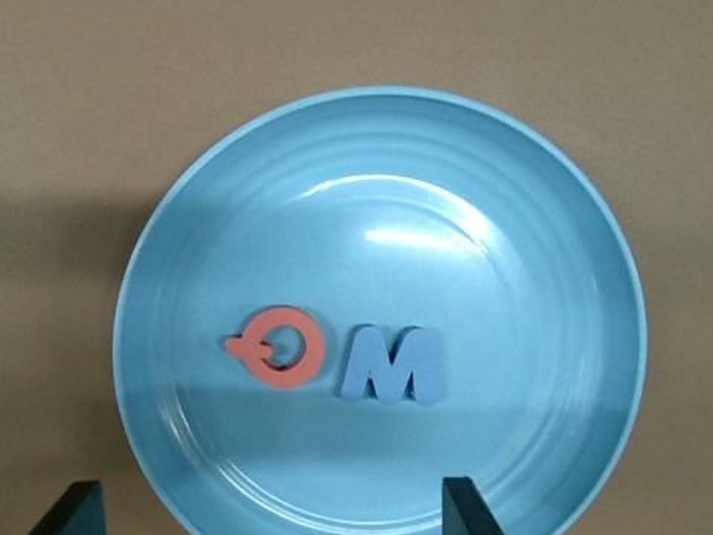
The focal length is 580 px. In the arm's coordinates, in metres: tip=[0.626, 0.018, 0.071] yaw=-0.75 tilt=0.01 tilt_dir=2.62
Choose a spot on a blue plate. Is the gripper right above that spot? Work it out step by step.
Blue plate: at (403, 214)
Spot straight below the gripper: (285, 402)
Offset right in the picture ≈ 0.048 m
Offset up in the picture ≈ 0.076 m
Picture right, in the arm's axes = (cos(yaw), sin(yaw)) = (cos(-0.75), sin(-0.75)) = (0.732, -0.682)
Picture up, in the arm's axes = (-sin(yaw), cos(yaw)) = (0.682, 0.732)
Move = offset right × picture right + offset up × picture up = 0.048 × (0.732, -0.682) + 0.076 × (0.682, 0.732) = (0.087, 0.023) m
Goal = tip + move = (0.626, 0.018) + (0.087, 0.023) = (0.713, 0.041) m
Length of the move = √(0.087² + 0.023²) = 0.090 m
Lined up (within 0.02 m)? 0.090 ≥ 0.02, so no
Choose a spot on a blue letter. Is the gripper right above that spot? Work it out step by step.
Blue letter: at (416, 363)
Spot straight below the gripper: (285, 402)
Offset right in the picture ≈ 0.052 m
Offset up in the picture ≈ 0.017 m
Picture right, in the arm's axes = (cos(yaw), sin(yaw)) = (cos(-0.75), sin(-0.75)) = (0.732, -0.682)
Picture up, in the arm's axes = (-sin(yaw), cos(yaw)) = (0.682, 0.732)
Move = offset right × picture right + offset up × picture up = 0.052 × (0.732, -0.682) + 0.017 × (0.682, 0.732) = (0.050, -0.023) m
Goal = tip + move = (0.626, 0.018) + (0.050, -0.023) = (0.676, -0.005) m
Length of the move = √(0.050² + (-0.023)²) = 0.055 m
Lined up (within 0.02 m)? 0.055 ≥ 0.02, so no
